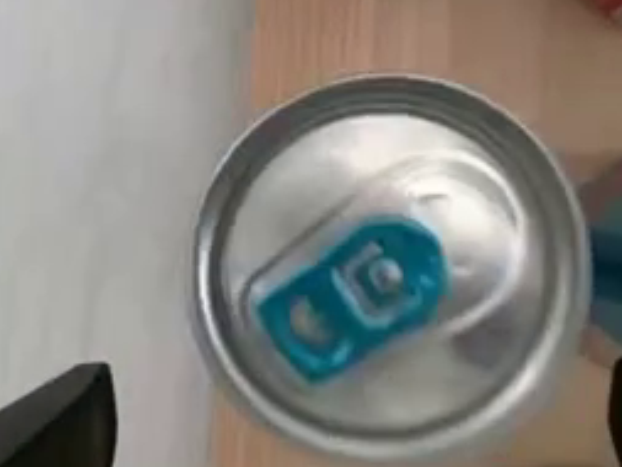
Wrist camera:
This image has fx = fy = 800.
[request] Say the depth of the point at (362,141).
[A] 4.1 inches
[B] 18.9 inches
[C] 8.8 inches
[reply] A
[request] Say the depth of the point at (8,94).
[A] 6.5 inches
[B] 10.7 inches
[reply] B
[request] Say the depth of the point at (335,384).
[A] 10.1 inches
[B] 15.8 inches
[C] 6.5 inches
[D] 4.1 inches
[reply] D
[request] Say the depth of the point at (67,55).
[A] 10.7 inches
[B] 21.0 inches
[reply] A
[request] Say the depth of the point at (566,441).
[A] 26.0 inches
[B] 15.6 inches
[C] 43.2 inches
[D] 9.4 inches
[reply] D
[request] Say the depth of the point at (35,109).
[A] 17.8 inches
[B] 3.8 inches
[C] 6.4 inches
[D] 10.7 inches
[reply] D
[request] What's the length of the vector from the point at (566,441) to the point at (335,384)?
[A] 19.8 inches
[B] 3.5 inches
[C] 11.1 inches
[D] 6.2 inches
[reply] D
